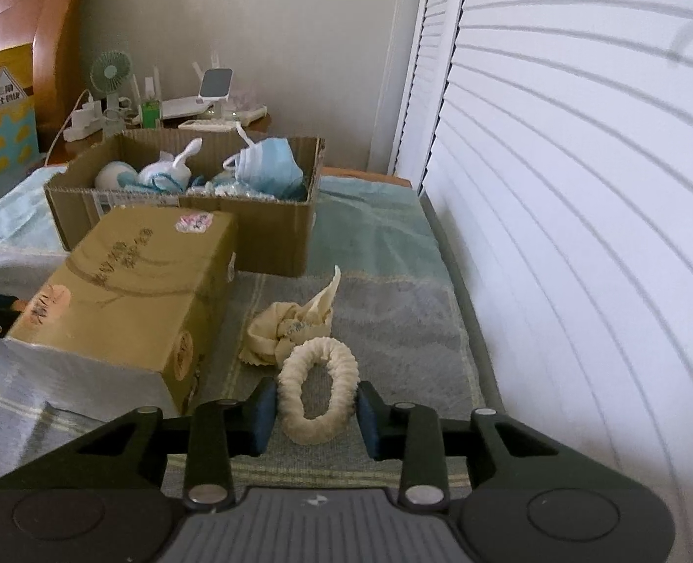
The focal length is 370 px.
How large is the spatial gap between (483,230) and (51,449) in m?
0.342

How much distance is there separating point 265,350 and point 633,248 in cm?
19.2

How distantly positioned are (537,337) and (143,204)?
273mm

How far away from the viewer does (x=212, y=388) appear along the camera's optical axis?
188 millimetres

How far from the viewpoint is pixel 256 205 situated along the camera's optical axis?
9.13 inches

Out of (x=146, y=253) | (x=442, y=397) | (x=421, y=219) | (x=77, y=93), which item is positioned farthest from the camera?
(x=77, y=93)

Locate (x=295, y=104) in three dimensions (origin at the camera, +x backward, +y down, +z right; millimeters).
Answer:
(-883, -471, -129)

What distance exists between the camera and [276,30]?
0.754 m

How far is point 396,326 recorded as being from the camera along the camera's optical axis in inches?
9.44

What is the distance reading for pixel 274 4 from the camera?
70.7 centimetres

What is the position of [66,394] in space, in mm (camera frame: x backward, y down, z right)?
(-141, 56, -143)

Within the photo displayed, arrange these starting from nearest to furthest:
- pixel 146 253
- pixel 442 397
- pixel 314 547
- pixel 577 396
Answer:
pixel 314 547, pixel 577 396, pixel 146 253, pixel 442 397

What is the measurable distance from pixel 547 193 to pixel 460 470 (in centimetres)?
16.9

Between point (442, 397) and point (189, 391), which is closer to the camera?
point (189, 391)

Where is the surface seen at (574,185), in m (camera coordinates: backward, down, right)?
(-0.171, -0.055, 0.128)

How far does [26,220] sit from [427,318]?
431 millimetres

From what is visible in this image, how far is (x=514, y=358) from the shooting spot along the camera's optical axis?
8.57 inches

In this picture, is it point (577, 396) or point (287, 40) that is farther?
point (287, 40)

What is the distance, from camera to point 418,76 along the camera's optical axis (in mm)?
720

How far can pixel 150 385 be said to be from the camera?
0.131 meters

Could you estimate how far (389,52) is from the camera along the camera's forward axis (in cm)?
78.5

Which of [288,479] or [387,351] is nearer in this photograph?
[288,479]

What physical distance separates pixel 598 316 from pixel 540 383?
58mm
